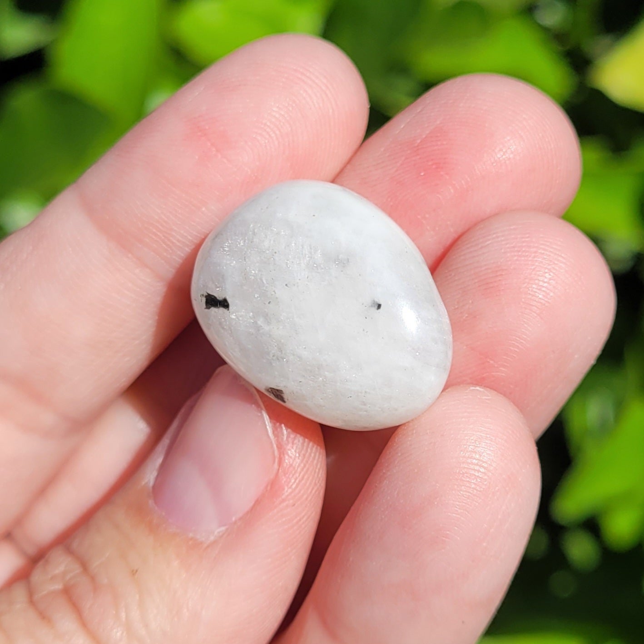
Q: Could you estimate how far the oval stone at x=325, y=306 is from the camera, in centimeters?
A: 9.6 centimetres
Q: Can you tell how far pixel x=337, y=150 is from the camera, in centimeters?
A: 11.2 centimetres
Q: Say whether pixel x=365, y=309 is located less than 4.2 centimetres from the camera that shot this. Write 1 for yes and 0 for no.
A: 0
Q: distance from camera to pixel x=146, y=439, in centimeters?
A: 11.4 centimetres
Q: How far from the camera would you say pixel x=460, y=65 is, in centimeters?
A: 12.3 centimetres
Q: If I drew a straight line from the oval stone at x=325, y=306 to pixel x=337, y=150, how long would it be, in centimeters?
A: 2.3 centimetres
